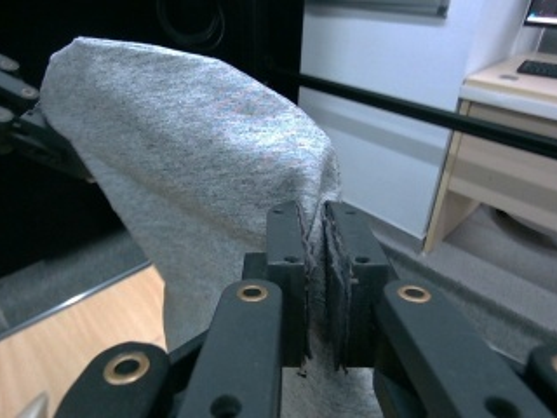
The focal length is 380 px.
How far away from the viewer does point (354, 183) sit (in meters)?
1.738

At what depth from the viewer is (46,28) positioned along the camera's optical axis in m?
1.129

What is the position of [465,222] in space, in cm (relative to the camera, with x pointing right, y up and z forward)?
(89.3, -6.2, 179.7)

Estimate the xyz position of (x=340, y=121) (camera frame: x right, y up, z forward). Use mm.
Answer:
(270, 384, 1654)

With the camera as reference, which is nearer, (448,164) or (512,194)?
(512,194)

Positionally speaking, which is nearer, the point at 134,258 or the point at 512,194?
the point at 512,194

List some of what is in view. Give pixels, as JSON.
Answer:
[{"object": "fabric", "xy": [315, 262]}]

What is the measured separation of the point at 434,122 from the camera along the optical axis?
3.380ft

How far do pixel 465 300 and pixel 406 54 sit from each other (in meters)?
0.916

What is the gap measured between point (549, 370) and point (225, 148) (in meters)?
0.081

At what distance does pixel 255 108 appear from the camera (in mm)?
105

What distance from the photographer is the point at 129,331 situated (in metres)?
0.554

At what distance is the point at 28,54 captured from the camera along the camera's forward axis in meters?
1.124

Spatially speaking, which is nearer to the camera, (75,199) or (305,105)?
(75,199)

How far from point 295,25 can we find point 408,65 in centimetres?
43.5

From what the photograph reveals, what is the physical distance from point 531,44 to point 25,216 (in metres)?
2.109

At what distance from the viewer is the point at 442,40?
1.227m

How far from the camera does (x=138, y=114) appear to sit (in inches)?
4.56
